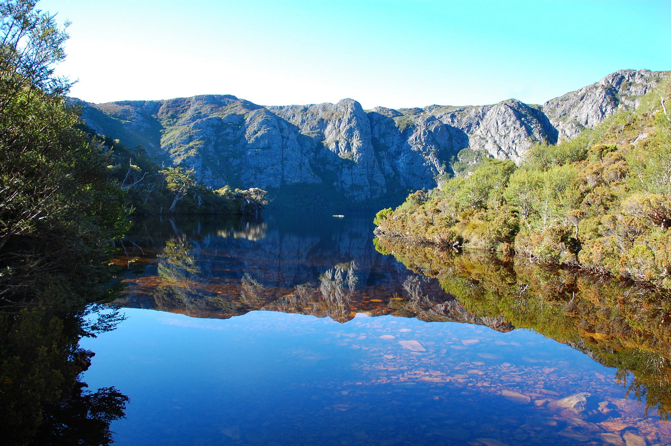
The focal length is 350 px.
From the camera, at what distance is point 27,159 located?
370 inches

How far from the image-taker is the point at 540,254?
33031mm

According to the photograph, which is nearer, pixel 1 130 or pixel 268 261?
pixel 1 130

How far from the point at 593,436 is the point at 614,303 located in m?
14.8

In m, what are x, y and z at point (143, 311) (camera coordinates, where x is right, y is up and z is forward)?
(-9.53, -4.43, 17.62)

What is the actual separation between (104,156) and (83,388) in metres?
7.91

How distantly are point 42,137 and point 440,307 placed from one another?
61.1 ft

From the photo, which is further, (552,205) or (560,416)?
(552,205)

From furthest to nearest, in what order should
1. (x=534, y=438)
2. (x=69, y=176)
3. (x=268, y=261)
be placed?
1. (x=268, y=261)
2. (x=69, y=176)
3. (x=534, y=438)

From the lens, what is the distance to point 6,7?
10.2 m

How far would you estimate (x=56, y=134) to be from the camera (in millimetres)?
10617

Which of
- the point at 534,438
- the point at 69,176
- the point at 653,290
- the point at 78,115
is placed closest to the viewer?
the point at 534,438

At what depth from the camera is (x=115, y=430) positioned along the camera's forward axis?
26.8ft

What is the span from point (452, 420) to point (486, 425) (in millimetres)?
802

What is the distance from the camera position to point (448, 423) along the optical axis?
887 centimetres

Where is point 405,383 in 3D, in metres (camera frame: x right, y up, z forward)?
(2.15, -4.95, 10.96)

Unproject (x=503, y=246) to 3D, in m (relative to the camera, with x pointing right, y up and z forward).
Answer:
(18.91, -2.67, 39.78)

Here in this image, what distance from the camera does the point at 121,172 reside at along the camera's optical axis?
79.2 m

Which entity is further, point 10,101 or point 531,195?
point 531,195

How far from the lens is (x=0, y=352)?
7.04 meters

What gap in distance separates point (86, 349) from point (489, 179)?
2038 inches

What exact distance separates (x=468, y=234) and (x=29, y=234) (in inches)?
1688

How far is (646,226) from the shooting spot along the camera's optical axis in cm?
2398
